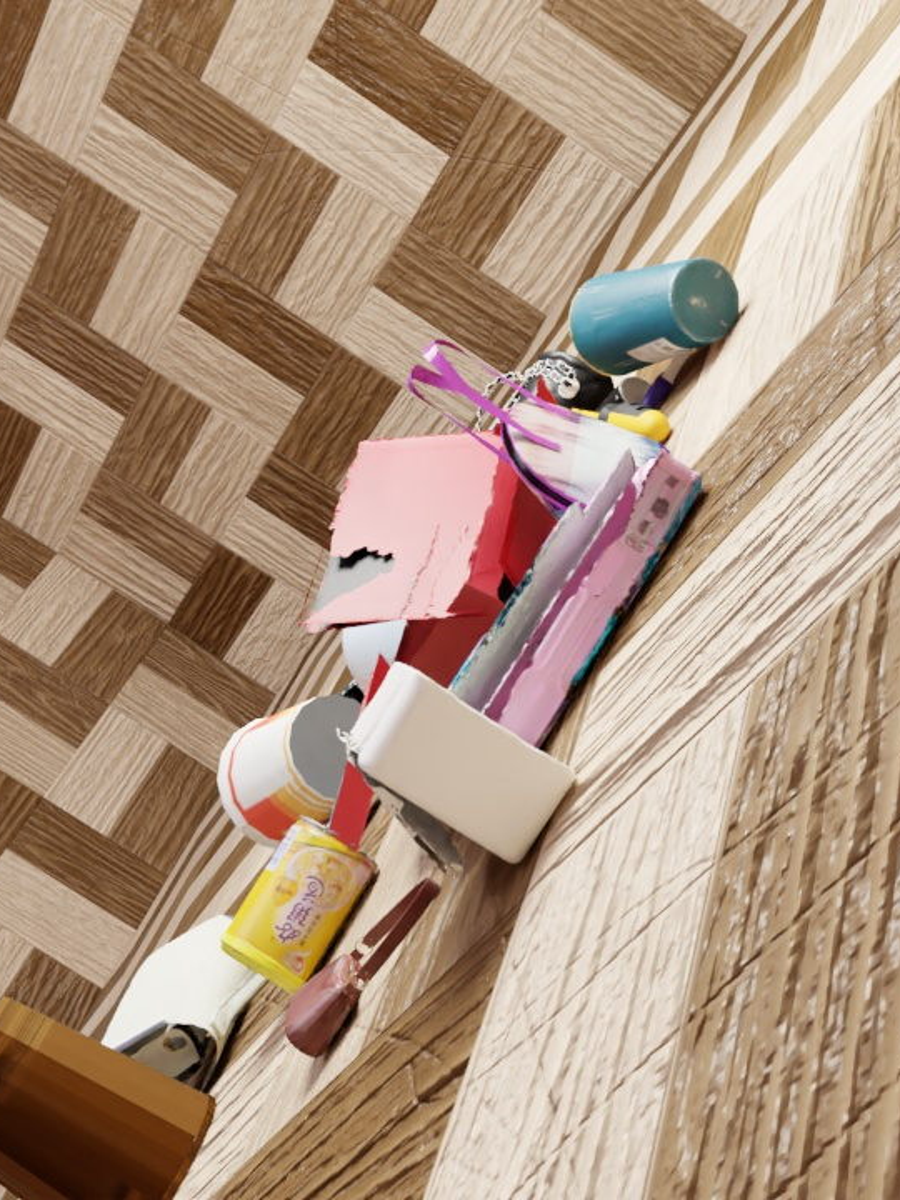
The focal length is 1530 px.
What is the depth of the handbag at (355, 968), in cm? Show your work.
Opposite edges: (423, 878), (301, 1054)
True size ~ 12.0 cm
Size in the image = sqrt((423 - 301)**2 + (1054 - 878)**2) = 214 px
Distance = focal length * true size / size in the image = 1530 * 12.0 / 214 = 85.8 cm
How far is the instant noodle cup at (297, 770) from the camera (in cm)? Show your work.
Opposite edges: (274, 713), (274, 846)
True size ~ 11.6 cm
Size in the image = 846 - 713 = 133 px
Distance = focal length * true size / size in the image = 1530 * 11.6 / 133 = 133.4 cm
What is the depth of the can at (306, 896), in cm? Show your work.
Opposite edges: (339, 840), (256, 973)
True size ~ 10.7 cm
Size in the image = sqrt((339 - 256)**2 + (973 - 840)**2) = 157 px
Distance = focal length * true size / size in the image = 1530 * 10.7 / 157 = 104.3 cm
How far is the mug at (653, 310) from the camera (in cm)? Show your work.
Opposite edges: (570, 335), (739, 301)
True size ~ 12.4 cm
Size in the image = sqrt((739 - 570)**2 + (335 - 301)**2) = 172 px
Distance = focal length * true size / size in the image = 1530 * 12.4 / 172 = 110.3 cm
